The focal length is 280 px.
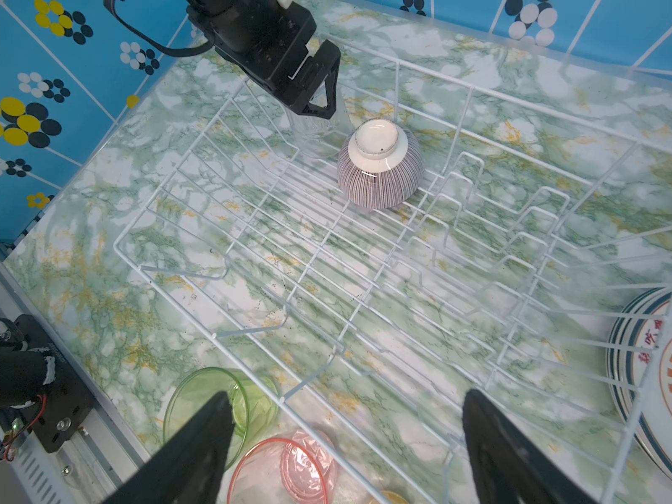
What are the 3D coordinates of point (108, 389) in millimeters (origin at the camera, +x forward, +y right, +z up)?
(390, -302, -171)

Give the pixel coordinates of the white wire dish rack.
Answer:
[213,336]

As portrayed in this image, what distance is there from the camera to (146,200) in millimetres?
476

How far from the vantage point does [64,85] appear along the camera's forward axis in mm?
522

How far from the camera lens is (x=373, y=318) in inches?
13.34

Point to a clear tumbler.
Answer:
(313, 131)

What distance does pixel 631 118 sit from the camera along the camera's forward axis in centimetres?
33.8

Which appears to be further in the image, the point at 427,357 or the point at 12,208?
the point at 12,208

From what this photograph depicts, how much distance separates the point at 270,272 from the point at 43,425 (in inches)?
13.35

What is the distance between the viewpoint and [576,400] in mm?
273

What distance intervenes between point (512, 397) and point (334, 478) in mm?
200

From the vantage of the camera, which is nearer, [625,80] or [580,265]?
[580,265]

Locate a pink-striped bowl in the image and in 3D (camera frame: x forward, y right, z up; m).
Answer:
(379, 175), at (0.315, 0.050, 0.082)

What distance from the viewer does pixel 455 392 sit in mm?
298

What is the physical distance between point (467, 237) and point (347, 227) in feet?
0.49

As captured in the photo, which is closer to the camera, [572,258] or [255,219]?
[572,258]

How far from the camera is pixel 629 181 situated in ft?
1.04

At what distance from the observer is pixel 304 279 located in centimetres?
37.4

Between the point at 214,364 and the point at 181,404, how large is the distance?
32.2 cm

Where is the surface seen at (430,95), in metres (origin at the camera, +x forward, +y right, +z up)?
(0.414, 0.143, 0.222)
